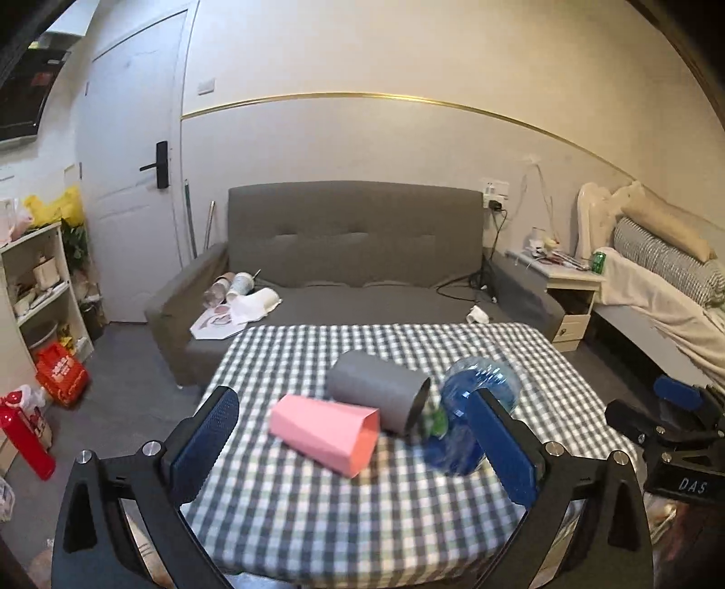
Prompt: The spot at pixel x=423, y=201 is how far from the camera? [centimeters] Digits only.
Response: 113

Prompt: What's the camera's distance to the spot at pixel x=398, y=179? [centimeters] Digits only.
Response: 117

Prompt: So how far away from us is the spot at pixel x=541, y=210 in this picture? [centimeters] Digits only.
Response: 123

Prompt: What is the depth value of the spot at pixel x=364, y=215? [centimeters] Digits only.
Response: 114

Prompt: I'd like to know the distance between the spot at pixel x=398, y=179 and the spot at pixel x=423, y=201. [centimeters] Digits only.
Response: 17

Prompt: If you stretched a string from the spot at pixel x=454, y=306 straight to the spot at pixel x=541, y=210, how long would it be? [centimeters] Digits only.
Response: 88

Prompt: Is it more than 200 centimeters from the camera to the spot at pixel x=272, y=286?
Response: no

